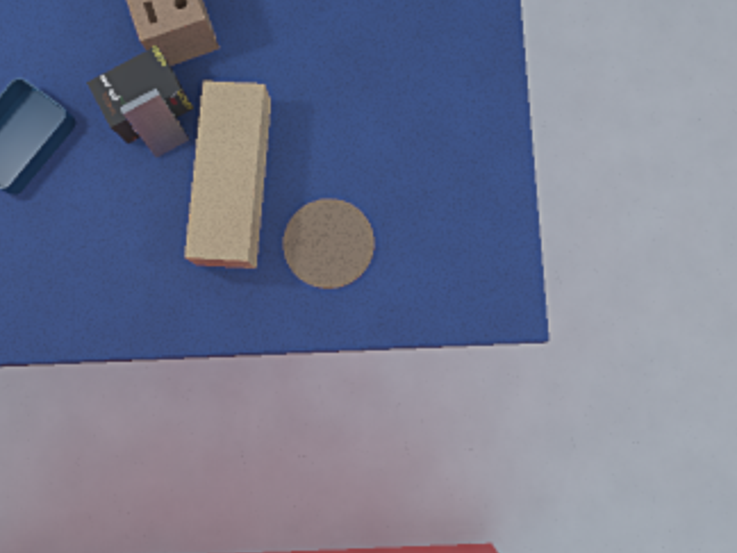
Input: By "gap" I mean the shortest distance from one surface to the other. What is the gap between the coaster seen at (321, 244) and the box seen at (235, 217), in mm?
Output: 26 mm
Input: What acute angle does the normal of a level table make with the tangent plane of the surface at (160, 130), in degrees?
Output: 23°
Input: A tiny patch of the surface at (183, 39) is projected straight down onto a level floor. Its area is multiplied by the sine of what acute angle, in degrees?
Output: 1°
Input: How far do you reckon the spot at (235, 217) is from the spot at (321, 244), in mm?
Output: 95 mm
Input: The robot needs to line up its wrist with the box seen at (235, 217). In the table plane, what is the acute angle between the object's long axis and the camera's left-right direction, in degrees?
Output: 86°
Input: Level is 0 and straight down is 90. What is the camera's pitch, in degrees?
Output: 81°
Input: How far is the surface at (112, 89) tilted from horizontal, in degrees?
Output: 0°
